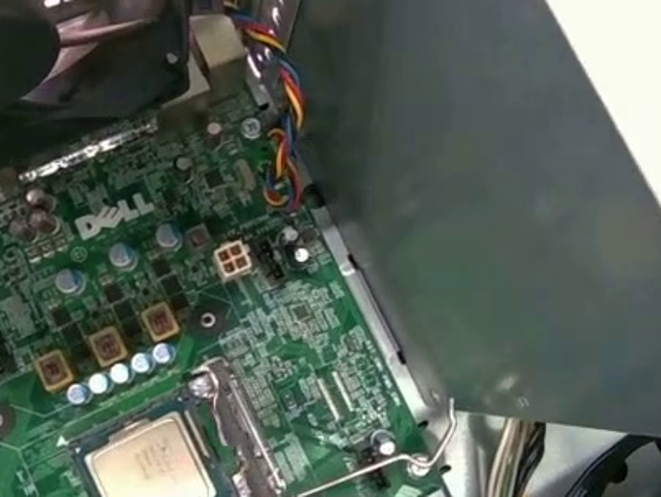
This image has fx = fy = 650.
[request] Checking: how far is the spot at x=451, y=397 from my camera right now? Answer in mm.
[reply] approximately 213 mm
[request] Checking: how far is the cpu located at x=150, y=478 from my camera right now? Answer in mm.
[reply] approximately 201 mm
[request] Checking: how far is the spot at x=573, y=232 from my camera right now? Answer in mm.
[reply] approximately 119 mm
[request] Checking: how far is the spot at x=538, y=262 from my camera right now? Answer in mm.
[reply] approximately 134 mm
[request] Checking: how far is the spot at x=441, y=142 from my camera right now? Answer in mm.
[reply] approximately 149 mm
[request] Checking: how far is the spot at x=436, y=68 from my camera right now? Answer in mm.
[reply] approximately 138 mm
